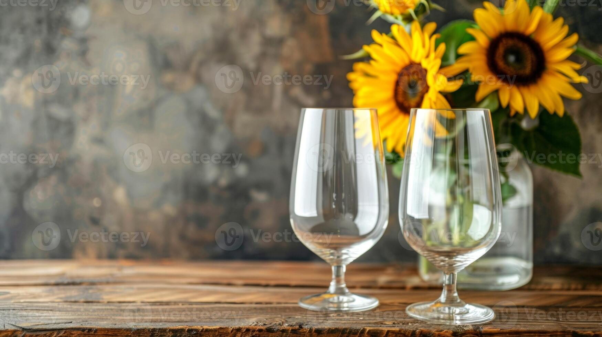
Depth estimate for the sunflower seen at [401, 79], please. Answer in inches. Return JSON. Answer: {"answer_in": 33.8}
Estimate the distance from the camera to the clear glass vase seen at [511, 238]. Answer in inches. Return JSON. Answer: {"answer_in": 35.5}
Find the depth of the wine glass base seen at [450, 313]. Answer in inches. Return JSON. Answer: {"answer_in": 30.4}
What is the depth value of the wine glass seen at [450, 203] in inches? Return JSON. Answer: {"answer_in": 29.8}
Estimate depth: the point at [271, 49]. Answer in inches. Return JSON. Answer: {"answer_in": 39.9}
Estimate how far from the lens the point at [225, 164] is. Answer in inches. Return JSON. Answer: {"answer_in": 40.2}
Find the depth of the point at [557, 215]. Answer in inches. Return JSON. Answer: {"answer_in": 39.7}
